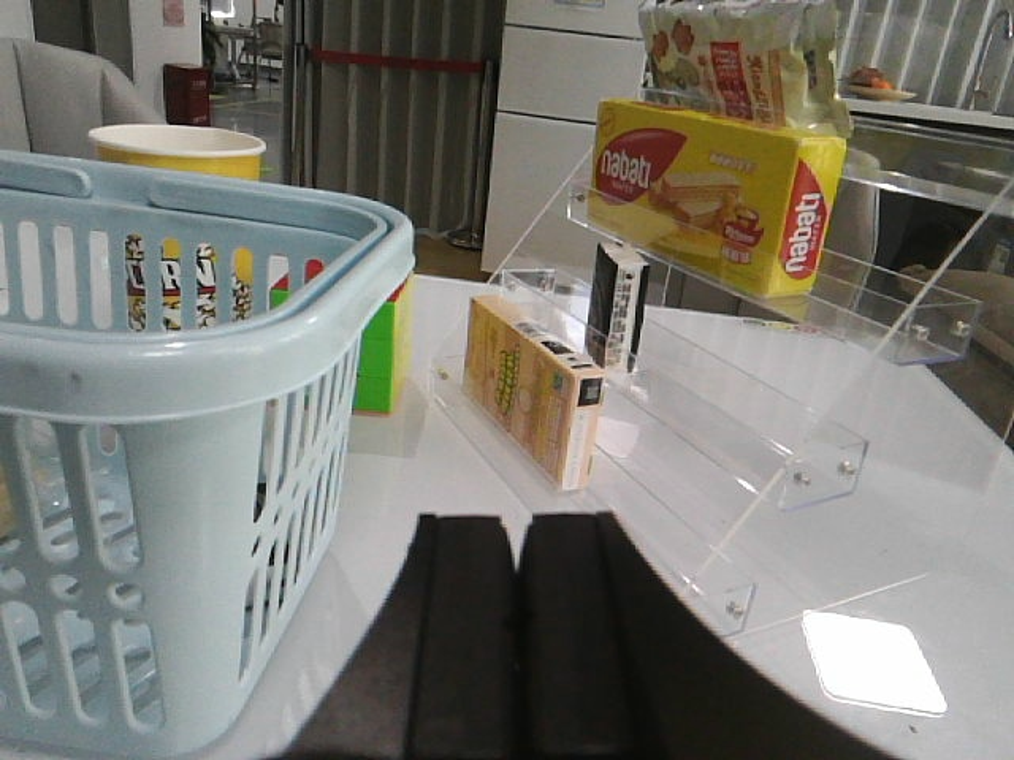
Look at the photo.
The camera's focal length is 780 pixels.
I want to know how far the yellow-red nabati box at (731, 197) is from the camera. 46.7 cm
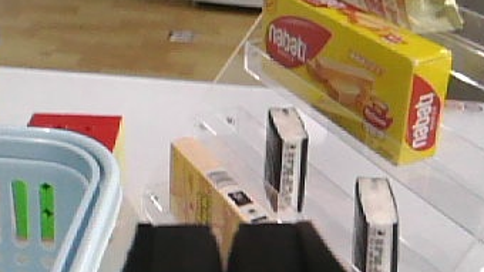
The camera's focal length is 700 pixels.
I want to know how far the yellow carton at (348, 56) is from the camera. 54.4 cm
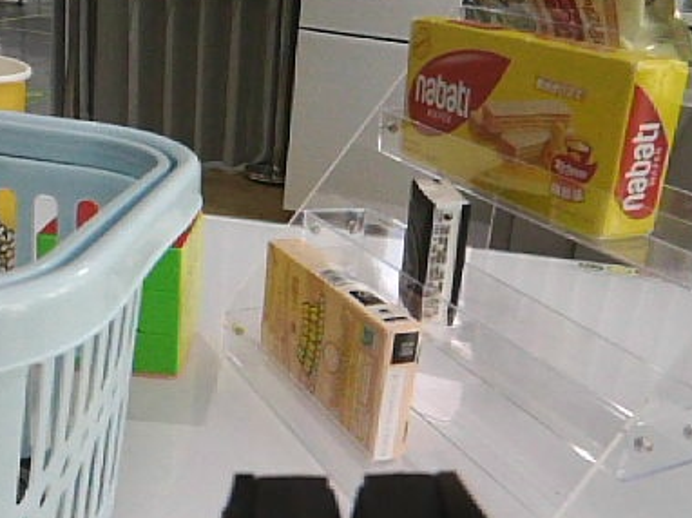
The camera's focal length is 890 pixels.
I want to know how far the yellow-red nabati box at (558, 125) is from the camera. 47.3 cm
